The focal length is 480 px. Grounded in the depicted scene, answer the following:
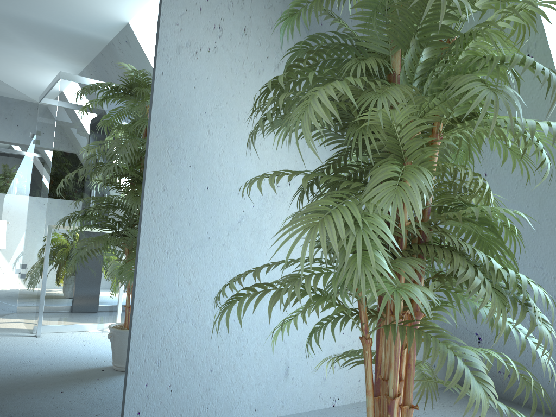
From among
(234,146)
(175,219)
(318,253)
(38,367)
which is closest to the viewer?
(38,367)

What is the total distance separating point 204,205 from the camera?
2164 millimetres

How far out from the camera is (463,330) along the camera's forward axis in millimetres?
2874

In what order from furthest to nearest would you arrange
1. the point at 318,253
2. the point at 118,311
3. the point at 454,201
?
the point at 318,253
the point at 118,311
the point at 454,201

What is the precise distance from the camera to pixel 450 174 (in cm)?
148

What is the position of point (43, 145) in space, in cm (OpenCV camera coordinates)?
(-88, -23, 180)

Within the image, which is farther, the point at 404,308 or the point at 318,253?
the point at 318,253

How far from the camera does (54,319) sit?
5.97ft

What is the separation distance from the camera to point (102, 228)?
6.32ft

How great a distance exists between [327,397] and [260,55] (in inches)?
70.9

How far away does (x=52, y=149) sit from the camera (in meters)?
1.82

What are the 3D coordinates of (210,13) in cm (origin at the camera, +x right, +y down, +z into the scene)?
(-31, -89, 220)

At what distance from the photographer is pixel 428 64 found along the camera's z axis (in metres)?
1.31

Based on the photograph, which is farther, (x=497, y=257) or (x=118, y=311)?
(x=118, y=311)

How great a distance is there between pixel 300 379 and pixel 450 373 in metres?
1.51

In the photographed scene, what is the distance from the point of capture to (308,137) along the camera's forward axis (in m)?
0.94

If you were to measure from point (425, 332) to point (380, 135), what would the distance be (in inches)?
19.7

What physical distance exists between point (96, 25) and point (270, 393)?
1.83 meters

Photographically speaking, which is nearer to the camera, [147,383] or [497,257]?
[497,257]

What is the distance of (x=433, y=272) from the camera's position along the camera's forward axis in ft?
4.76

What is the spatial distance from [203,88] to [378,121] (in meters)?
1.22

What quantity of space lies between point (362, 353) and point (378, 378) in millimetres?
123

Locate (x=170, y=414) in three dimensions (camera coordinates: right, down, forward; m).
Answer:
(-0.46, 0.88, 2.06)
